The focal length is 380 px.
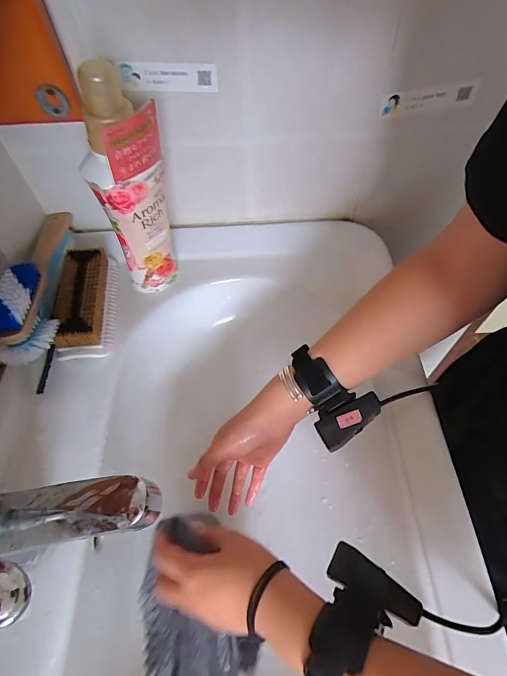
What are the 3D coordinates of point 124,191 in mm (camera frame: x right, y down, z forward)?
(-127, -144, 372)

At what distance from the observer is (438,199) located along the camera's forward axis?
0.528 meters

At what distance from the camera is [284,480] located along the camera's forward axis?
489 millimetres

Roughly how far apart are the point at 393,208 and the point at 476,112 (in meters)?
0.141

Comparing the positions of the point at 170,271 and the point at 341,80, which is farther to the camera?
the point at 170,271

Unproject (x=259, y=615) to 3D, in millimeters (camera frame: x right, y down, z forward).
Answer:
(5, 200, 275)

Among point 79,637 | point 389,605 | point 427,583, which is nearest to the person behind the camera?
point 389,605

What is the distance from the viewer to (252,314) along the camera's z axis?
53.0cm

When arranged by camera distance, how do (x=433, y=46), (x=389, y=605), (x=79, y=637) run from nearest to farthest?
(x=389, y=605) → (x=433, y=46) → (x=79, y=637)

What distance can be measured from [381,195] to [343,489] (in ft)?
1.275

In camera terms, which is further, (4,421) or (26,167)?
(26,167)

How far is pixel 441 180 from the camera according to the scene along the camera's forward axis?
0.506m

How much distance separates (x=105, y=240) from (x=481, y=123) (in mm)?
503

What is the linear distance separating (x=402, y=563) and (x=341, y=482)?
0.343 ft

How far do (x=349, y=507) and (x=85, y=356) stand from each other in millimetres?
354

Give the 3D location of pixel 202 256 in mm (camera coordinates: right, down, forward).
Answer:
(-74, -118, 553)

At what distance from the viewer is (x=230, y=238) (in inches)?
21.97

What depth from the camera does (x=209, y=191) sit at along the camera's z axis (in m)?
0.510

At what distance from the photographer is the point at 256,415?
1.295ft

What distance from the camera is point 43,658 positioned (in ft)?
1.050

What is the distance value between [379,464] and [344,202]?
1.141 feet

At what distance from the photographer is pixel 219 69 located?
389mm
